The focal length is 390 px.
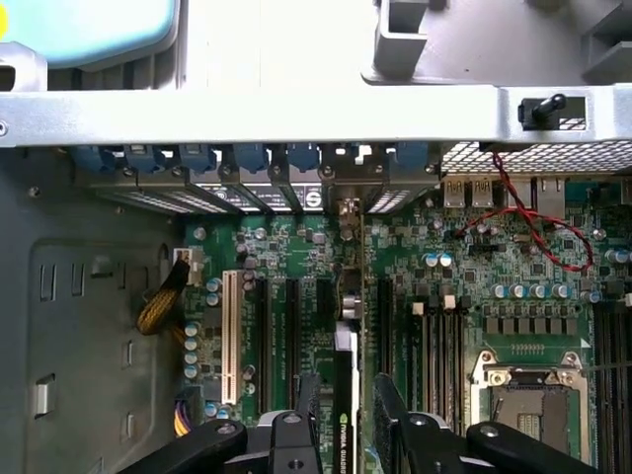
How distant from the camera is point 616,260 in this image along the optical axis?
0.836 feet

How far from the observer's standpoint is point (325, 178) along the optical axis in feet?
0.517

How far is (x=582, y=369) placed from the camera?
0.820ft

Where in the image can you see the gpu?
(345, 434)

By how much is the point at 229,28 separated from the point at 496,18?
0.199 m

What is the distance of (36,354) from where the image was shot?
0.464 ft

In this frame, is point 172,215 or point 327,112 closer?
point 327,112

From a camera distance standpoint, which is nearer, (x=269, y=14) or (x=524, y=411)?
(x=524, y=411)

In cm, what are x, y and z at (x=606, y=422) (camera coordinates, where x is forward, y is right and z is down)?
(25.4, 19.2, 11.9)

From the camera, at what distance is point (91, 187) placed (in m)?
0.161

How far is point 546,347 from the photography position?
0.846 feet

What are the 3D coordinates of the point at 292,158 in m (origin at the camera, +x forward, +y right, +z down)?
(0.146, -0.008, -0.031)

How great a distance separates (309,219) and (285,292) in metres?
0.052

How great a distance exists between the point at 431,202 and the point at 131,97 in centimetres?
19.0

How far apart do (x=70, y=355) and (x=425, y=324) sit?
0.191 metres

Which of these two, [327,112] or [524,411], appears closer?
[327,112]

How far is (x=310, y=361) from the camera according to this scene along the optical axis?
26.3 centimetres

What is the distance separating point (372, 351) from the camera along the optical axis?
26.1 cm
